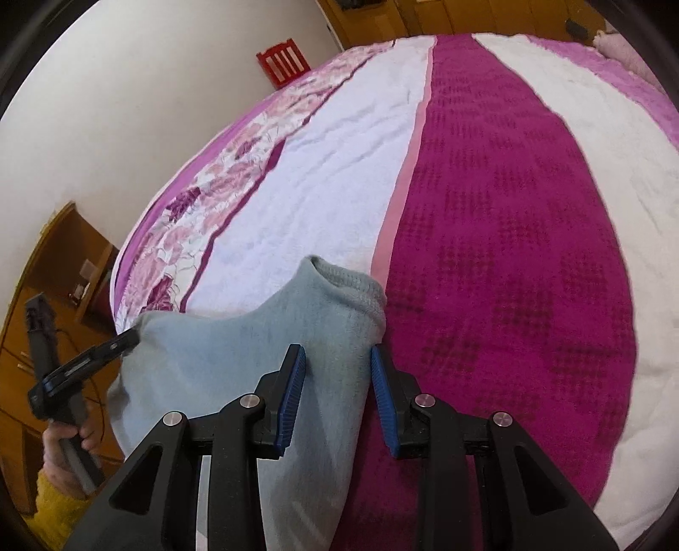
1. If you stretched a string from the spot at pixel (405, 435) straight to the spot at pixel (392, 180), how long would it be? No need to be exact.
0.20m
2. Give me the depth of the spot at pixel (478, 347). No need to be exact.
0.12m
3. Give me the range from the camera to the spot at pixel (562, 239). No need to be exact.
0.12m
